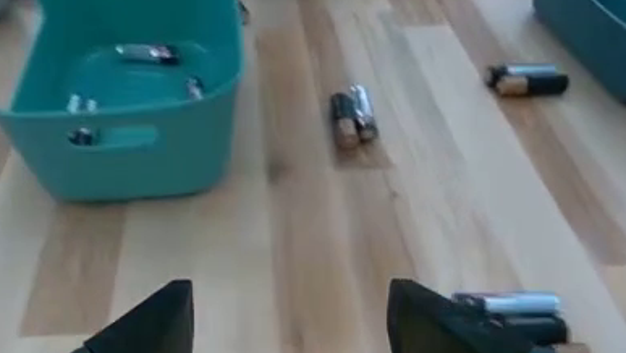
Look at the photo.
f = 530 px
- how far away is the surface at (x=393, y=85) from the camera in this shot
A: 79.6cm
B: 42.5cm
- B
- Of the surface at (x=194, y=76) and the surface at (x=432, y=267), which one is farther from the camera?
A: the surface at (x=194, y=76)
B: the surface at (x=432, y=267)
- A
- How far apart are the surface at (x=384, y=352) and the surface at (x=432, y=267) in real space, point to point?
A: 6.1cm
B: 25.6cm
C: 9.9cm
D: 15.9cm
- A
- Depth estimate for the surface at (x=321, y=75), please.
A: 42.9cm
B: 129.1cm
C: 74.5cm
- A
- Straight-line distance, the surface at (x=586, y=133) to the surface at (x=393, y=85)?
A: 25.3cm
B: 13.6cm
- B
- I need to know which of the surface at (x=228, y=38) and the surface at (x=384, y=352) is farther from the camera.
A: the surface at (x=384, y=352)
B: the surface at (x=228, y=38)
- B
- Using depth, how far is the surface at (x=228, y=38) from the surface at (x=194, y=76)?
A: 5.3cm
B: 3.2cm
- A
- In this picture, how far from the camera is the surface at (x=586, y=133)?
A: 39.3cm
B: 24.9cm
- A
